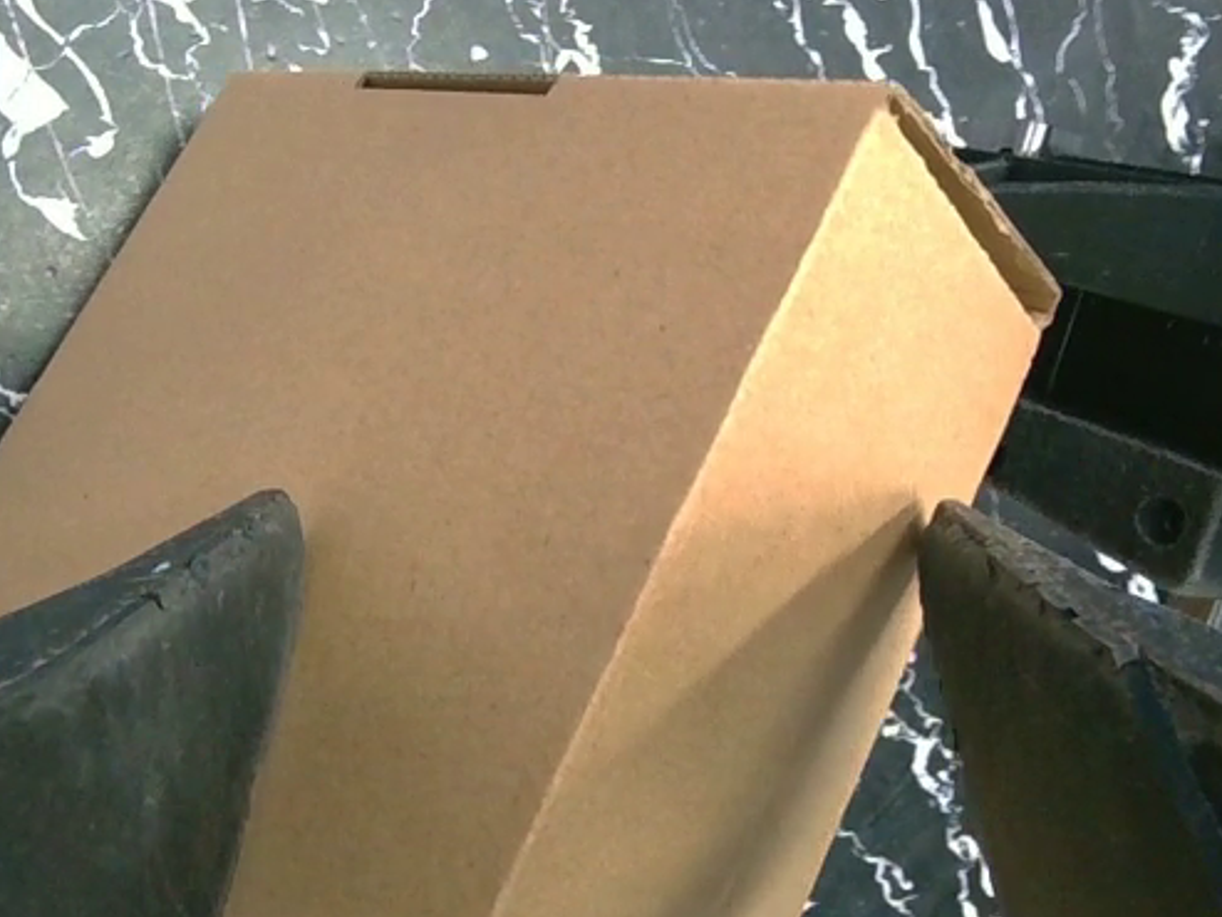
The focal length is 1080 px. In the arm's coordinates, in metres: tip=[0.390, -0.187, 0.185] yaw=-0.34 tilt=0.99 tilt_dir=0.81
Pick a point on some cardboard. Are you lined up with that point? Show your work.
Cardboard: at (601, 325)
Going straight down, the gripper lands at: (605, 499)
Offset right in the image ≈ -0.010 m
Offset up in the image ≈ 0.024 m
Image right, in the arm's axes = (cos(yaw), sin(yaw)) = (cos(-0.34), sin(-0.34)) = (0.943, -0.333)
Image up, in the arm's axes = (-sin(yaw), cos(yaw)) = (0.333, 0.943)
Move = offset right * image right + offset up * image up = -0.010 * (0.943, -0.333) + 0.024 * (0.333, 0.943) = (-0.001, 0.026) m
New position = tip + move = (0.390, -0.187) + (-0.001, 0.026) = (0.389, -0.161) m
Distance to move = sqrt((-0.001)^2 + 0.026^2) = 0.026 m
Lined up (within 0.02 m)? 0.026 >= 0.02, so no
